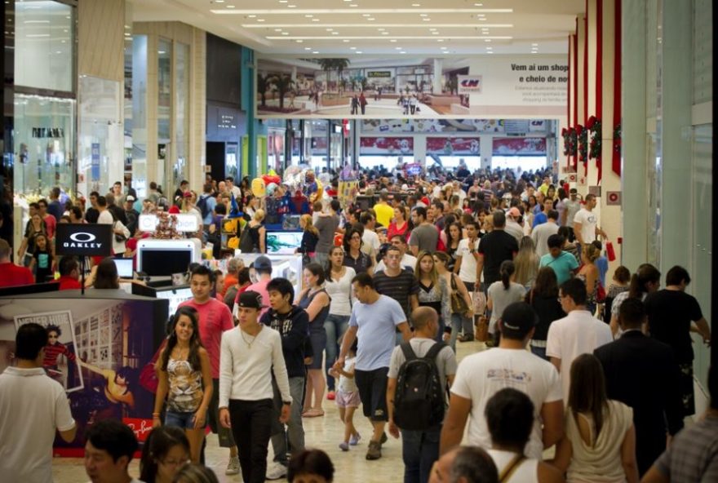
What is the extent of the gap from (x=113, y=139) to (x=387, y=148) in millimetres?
41167

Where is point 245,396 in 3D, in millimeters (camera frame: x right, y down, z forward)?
(-708, 961, 7641)

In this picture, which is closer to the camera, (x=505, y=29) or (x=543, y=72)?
(x=505, y=29)

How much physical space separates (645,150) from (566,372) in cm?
949

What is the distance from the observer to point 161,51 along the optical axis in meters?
31.4

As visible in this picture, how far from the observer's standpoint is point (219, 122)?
35781 mm

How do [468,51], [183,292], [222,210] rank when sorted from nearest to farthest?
[183,292] < [222,210] < [468,51]

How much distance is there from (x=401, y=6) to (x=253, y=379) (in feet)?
66.0

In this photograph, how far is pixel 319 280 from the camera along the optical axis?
10.3m

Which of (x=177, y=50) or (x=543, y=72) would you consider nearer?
(x=177, y=50)

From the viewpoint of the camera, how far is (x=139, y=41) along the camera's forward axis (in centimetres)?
3067

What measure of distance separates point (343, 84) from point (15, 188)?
19960 millimetres

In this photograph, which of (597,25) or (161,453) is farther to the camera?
(597,25)

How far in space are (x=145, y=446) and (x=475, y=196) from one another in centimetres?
2387

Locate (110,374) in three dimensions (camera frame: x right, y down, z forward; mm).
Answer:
(-1903, 1022, 9414)

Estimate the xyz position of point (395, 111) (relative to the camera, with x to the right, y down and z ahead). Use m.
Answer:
(1.17, -4.18, 39.50)

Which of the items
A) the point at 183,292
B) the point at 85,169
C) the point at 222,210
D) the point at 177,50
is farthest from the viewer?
the point at 177,50

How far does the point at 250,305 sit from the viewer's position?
7625mm

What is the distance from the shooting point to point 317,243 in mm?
16891

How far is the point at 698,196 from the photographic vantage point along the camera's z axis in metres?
11.0

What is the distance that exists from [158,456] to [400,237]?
6.20 metres

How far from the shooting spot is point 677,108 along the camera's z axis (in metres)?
11.6

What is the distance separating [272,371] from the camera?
795 cm
